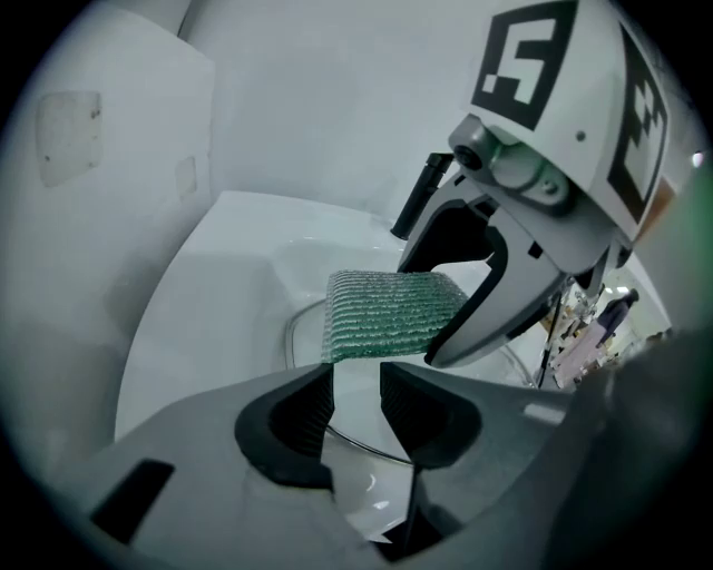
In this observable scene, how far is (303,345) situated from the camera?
7.77 inches

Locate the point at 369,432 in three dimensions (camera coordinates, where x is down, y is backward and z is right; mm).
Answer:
(184, -165, 15)

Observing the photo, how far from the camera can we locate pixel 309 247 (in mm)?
237

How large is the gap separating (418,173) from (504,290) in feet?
1.32

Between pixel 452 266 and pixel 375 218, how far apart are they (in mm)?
232

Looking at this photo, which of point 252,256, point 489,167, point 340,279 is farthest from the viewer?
point 252,256

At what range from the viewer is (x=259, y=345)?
12.0 centimetres

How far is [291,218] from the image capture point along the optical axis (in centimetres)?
24.7

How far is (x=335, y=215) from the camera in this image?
0.997 ft

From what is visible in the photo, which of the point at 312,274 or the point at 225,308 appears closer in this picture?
the point at 225,308

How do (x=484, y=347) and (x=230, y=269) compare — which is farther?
(x=230, y=269)

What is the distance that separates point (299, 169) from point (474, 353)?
1.235 feet

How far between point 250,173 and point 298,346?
322 mm

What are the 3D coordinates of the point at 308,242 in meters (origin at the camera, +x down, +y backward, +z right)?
(-0.058, -0.233, -0.070)

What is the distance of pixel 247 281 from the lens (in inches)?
5.77

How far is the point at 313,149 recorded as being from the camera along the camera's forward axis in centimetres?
26.6

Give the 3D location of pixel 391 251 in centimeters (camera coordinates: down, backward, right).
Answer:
(-5.8, -30.4, 6.4)

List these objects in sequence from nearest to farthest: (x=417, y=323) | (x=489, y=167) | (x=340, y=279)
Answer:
(x=489, y=167)
(x=417, y=323)
(x=340, y=279)

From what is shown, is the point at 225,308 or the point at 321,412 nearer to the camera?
the point at 321,412

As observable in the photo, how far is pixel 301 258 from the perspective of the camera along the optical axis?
23.7cm

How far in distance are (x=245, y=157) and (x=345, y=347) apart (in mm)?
360

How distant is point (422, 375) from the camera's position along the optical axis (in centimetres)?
6.9

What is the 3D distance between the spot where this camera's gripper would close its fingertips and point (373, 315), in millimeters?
31

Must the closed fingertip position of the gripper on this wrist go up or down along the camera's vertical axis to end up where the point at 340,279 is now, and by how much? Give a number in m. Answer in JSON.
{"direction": "up", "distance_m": 0.056}

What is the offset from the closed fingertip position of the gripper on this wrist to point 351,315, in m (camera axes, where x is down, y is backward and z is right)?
(-0.031, -0.002, -0.012)

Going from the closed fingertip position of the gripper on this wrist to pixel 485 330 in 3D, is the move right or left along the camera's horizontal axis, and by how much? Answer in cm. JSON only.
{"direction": "right", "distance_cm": 5.6}

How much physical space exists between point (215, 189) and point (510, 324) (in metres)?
0.44
